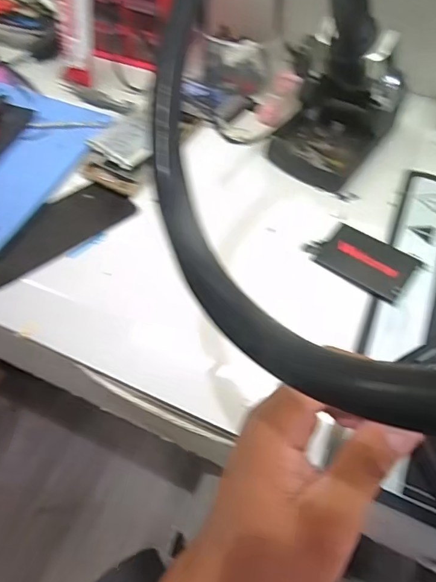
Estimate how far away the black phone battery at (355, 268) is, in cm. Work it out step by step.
Endpoints: (304, 245), (401, 294)
True size ≈ 10.2 cm
Size in pixels = √((401 − 304)² + (294 − 245)²) = 109 px
Focal length ≈ 460 px
Depth = focal length × true size ÷ size in pixels = 460 × 10.2 ÷ 109 = 43.0 cm
